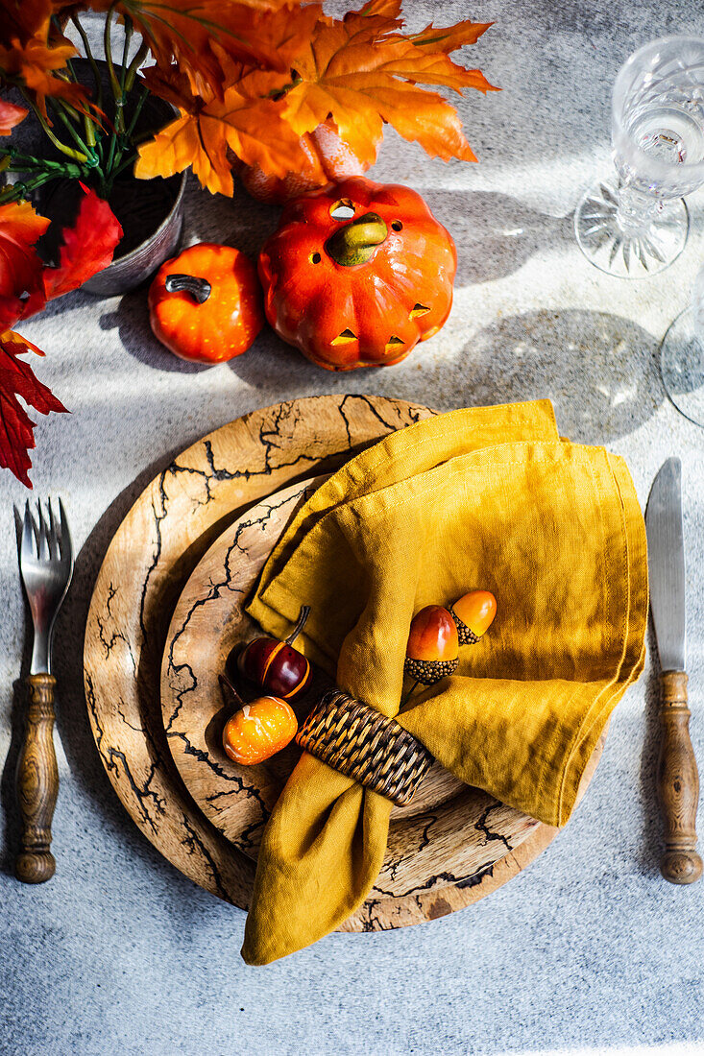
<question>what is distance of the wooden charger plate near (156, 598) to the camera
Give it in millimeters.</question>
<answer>Approximately 561 mm.</answer>
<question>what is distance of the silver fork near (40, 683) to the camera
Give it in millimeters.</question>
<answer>Approximately 576 mm.</answer>
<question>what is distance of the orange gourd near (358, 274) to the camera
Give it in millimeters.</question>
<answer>Approximately 528 mm.</answer>
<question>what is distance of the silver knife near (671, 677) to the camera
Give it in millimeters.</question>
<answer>Approximately 589 mm.</answer>
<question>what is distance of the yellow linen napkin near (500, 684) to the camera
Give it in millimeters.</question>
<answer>Approximately 524 mm.</answer>
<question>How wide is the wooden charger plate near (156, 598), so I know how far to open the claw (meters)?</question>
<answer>It measures about 0.278 m.</answer>
